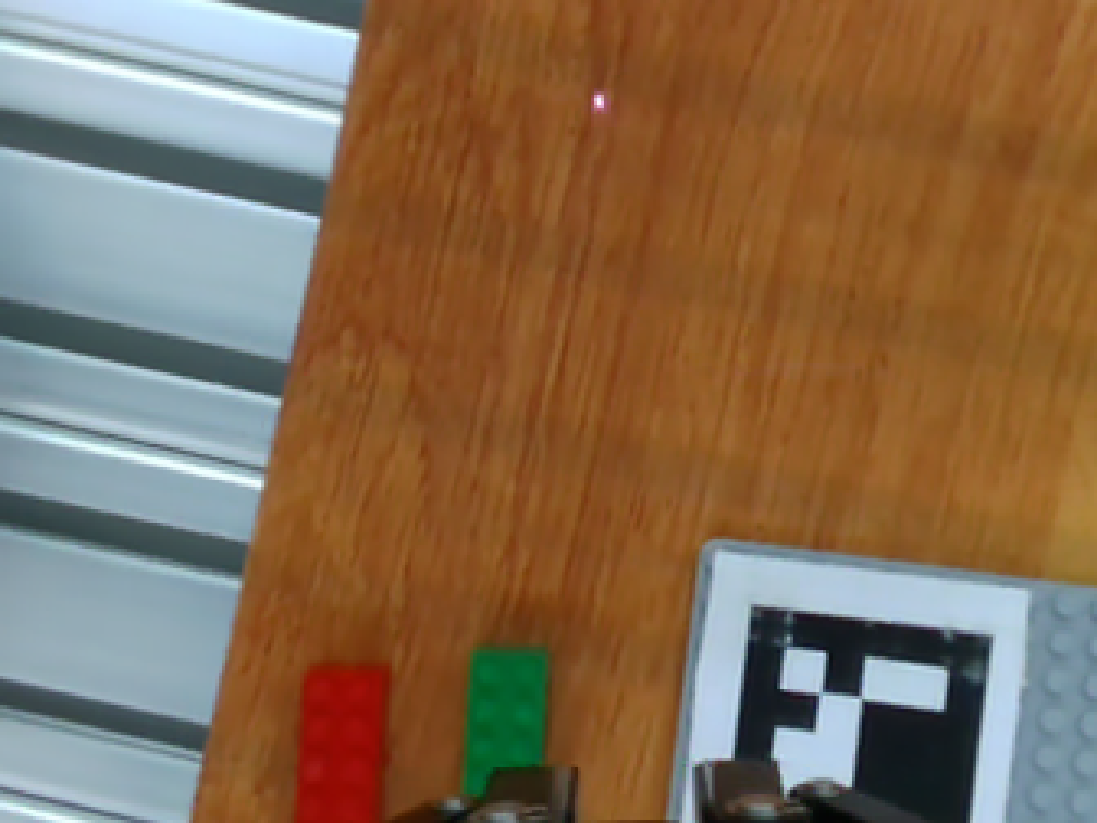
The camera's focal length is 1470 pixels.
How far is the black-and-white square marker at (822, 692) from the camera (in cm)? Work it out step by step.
True size ≈ 6.7 cm
Opposite edges: (690, 677), (1014, 716)
Apparent size = sqrt((1014 - 690)^2 + (716 - 677)^2) = 326 px
Depth = focal length * true size / apparent size = 1470 * 6.7 / 326 = 30.2 cm
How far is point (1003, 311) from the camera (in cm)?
30.6
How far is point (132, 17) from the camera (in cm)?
31.4
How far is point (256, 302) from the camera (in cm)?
31.5
